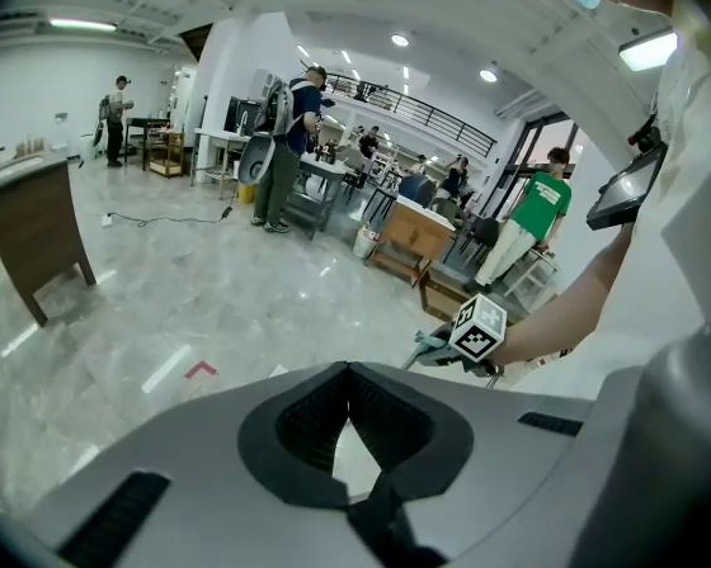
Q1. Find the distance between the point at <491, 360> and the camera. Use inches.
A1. 12.2

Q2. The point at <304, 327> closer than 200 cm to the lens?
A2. yep

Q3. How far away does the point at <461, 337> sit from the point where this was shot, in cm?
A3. 29.7

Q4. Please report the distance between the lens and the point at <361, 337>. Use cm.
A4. 124.4

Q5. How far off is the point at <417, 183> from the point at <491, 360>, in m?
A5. 2.391

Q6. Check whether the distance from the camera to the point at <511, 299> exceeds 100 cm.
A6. yep

